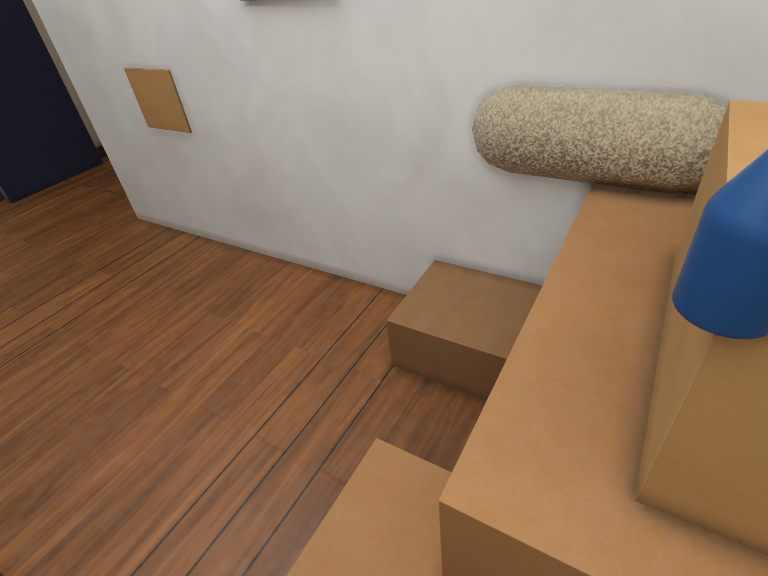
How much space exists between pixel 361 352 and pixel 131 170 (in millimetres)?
1740

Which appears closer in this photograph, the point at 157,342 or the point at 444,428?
the point at 444,428

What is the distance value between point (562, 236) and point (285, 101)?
1.08 metres

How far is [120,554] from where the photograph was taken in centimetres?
121.8

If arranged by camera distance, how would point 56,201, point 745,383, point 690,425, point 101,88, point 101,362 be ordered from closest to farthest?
point 745,383 < point 690,425 < point 101,362 < point 101,88 < point 56,201

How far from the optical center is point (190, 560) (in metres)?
1.19

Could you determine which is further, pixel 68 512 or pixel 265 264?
pixel 265 264

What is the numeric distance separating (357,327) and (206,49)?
3.925 ft

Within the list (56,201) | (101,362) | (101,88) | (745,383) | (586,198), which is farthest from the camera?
(56,201)

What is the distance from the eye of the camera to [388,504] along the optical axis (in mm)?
969

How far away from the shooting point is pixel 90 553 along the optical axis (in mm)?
1228

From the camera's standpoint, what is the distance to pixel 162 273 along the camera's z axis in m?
2.27

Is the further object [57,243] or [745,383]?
[57,243]

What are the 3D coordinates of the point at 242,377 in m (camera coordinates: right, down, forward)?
(-0.515, 0.326, 1.674)

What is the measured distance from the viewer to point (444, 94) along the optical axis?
1.36 metres

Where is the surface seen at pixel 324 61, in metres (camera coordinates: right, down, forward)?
(-0.194, -0.739, 1.501)

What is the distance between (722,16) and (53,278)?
9.182 ft

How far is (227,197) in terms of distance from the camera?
7.204 ft

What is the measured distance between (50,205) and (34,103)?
2.356 ft

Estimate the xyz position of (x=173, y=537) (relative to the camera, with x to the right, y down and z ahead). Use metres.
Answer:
(-0.567, 0.673, 1.240)

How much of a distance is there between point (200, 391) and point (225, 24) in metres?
1.30

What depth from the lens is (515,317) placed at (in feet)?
4.80

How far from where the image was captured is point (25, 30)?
2973 millimetres
